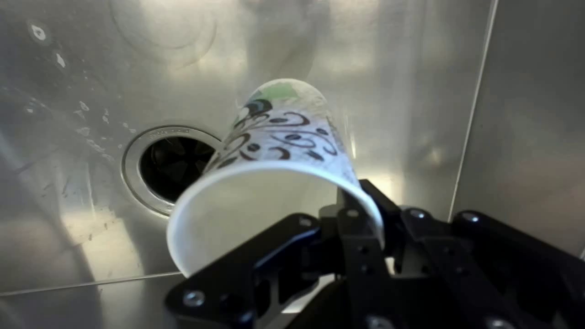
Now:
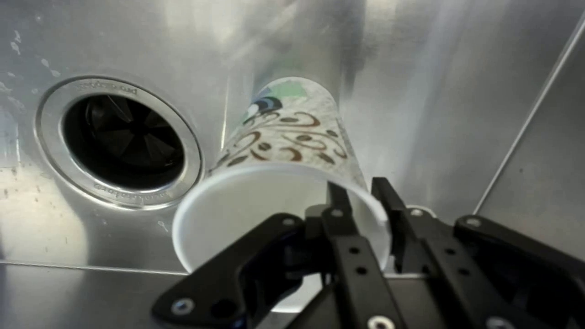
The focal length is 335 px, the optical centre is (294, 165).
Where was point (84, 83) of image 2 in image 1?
[152, 133]
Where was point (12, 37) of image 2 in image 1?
[103, 113]
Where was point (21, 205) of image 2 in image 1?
[116, 233]
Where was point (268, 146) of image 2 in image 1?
moved
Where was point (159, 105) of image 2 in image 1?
[205, 137]
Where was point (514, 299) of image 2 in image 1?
on the gripper
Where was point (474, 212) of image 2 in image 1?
[459, 167]
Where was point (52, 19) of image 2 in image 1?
[128, 95]
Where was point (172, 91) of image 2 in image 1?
[213, 125]
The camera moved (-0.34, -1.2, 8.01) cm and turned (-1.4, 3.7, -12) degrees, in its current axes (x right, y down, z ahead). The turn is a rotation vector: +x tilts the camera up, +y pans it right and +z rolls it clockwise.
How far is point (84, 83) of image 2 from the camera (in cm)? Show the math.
Same point in image 1: (152, 133)
Lens distortion: small
With the camera's turn undone = (152, 133) rotated by (1.4, -3.7, 12) degrees = (136, 92)
Shift in x = 136 - 84 = 52 px
Pixels from centre = 136 - 294 = -158 px
Depth = (focal length · move right - pixels from centre · move ahead) / shift = (335 · (-0.34) - (-158) · 8.01) / 52 = (-113.9 - (-1265.58)) / 52 = 1151.68 / 52 = 22.1 cm
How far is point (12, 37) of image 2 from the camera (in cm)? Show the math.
Same point in image 1: (103, 113)
Lens distortion: small
With the camera's turn undone = (103, 113) rotated by (1.4, -3.7, 12) degrees = (89, 60)
Shift in x = 89 - 12 = 77 px
Pixels from centre = 89 - 294 = -205 px
Depth = (focal length · move right - pixels from centre · move ahead) / shift = (335 · (-0.34) - (-205) · 8.01) / 77 = (-113.9 - (-1642.05)) / 77 = 1528.15 / 77 = 19.8 cm
